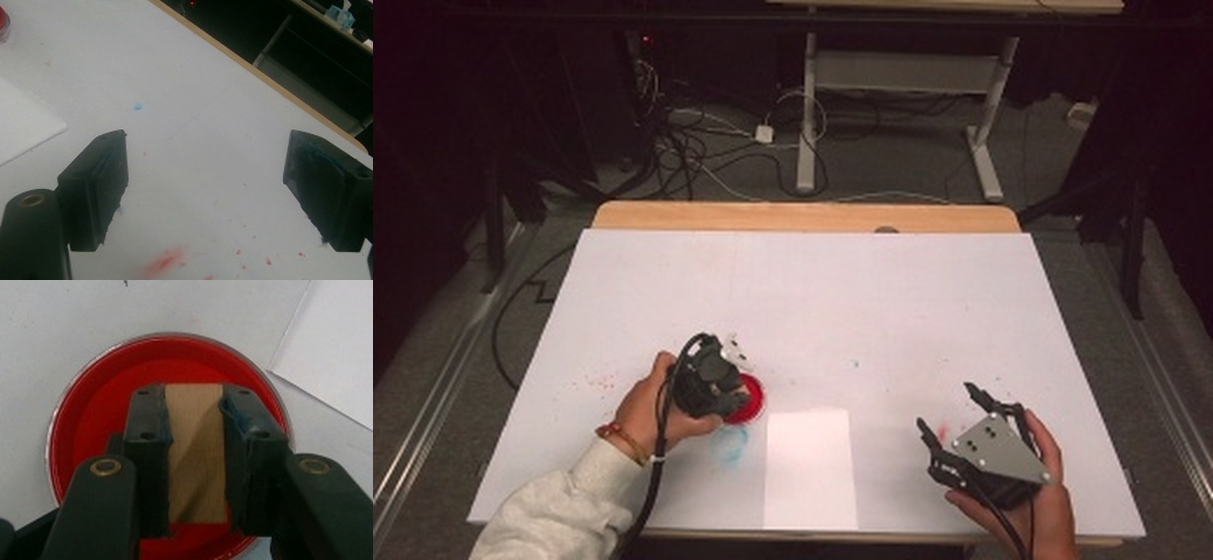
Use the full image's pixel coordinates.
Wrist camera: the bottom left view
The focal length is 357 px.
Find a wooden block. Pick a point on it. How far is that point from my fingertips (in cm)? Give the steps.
Where the fingertips would meet: at (187, 422), depth ≈ 10.8 cm
Wooden block: at (197, 455), depth ≈ 9.8 cm
Forward = object depth - fingertip depth = 9.8 - 10.8 = -1.0 cm
Right of the fingertips ≈ 0.2 cm
Down from the fingertips ≈ 1.0 cm
Straight-line distance = sqrt(forward^2 + right^2 + down^2) = sqrt((-1.0)^2 + 0.2^2 + 1.0^2) = 1.4 cm
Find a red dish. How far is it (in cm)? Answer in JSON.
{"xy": [97, 424], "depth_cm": 11.6}
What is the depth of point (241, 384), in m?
0.12
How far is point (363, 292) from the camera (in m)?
0.13
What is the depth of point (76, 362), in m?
0.13
